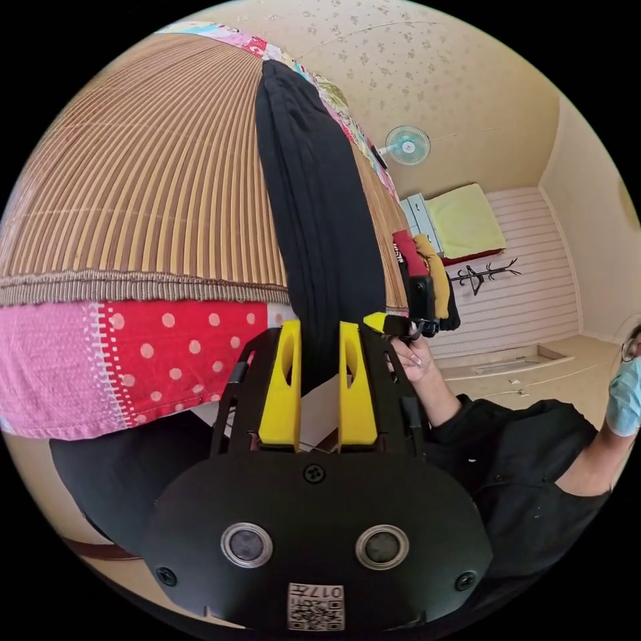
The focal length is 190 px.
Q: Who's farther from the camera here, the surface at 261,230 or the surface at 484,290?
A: the surface at 484,290
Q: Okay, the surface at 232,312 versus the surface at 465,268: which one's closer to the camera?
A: the surface at 232,312
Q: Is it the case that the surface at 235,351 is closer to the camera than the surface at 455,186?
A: yes
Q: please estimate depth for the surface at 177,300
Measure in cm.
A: roughly 9.8 centimetres
